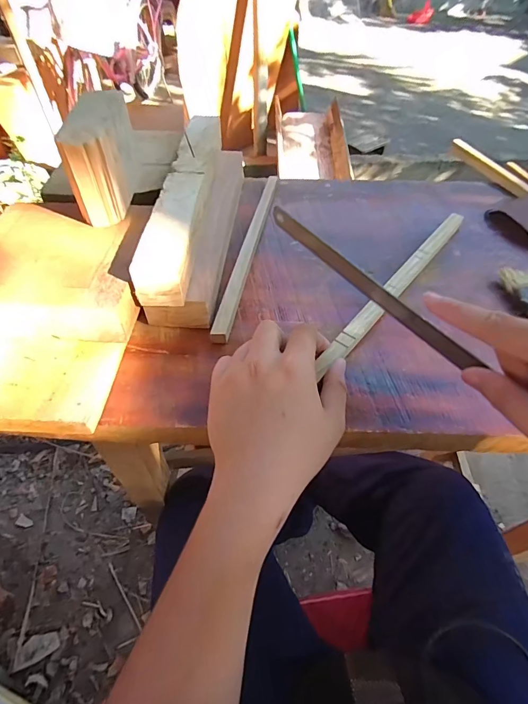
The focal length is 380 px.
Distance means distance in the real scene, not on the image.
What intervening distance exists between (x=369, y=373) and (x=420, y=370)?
0.044 m

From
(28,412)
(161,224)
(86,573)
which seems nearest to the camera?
(28,412)

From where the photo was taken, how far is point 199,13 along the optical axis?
5.539 feet

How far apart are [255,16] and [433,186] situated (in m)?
1.863

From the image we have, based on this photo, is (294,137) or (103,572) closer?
(103,572)

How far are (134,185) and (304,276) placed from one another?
20.0 cm

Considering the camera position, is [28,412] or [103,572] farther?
[103,572]

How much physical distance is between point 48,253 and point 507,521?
4.222 feet

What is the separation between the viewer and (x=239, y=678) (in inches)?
10.48

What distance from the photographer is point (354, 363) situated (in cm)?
32.7

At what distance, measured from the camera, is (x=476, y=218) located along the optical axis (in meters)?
0.474

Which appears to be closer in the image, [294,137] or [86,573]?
[86,573]

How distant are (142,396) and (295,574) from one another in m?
0.896

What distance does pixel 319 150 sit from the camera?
215.4 centimetres

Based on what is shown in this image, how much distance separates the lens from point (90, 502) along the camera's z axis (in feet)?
3.623

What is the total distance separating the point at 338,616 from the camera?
1.866 ft

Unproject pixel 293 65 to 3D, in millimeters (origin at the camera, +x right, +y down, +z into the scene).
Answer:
(173, -1687, 2219)

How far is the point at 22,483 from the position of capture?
1.133 m

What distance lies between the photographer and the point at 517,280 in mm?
379

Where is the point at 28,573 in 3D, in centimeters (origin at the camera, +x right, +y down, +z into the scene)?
(-60.5, 57.0, 96.8)

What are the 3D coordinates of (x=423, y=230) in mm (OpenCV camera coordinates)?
(191, -145, 451)

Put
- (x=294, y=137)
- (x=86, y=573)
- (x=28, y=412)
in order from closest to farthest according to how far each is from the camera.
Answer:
(x=28, y=412), (x=86, y=573), (x=294, y=137)

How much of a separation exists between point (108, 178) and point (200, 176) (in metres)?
0.094
